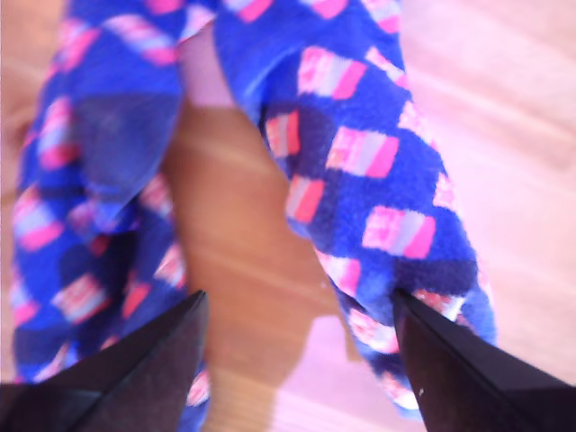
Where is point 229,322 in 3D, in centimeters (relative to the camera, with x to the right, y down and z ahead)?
(-3.0, 4.8, 18.6)

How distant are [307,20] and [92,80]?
7.3 cm

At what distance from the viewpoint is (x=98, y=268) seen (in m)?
0.152

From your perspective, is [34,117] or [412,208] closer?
[412,208]

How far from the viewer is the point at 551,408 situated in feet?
0.210

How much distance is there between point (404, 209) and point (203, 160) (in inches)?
3.71

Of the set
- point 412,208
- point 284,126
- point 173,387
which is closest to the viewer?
point 173,387

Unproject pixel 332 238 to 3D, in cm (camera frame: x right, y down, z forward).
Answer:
(1.3, 0.7, 13.3)

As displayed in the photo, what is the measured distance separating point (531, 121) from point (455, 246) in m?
0.099

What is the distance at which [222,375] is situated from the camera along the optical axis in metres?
0.188

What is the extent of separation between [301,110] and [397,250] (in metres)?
0.058

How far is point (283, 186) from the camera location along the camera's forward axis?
18.3 centimetres

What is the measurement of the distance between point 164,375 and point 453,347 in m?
0.068

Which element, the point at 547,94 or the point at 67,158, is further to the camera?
the point at 547,94

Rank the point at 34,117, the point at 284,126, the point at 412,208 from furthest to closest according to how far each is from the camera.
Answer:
the point at 34,117 → the point at 284,126 → the point at 412,208

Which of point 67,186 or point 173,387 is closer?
point 173,387

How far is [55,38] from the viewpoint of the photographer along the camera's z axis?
0.571 feet

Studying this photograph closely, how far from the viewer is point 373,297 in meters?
0.132

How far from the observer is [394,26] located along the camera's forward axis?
0.522 feet

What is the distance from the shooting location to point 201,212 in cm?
18.2

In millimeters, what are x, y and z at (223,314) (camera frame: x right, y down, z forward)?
(-32, 44, 186)

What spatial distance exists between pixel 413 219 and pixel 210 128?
0.326 ft

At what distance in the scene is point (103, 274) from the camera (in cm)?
15.3
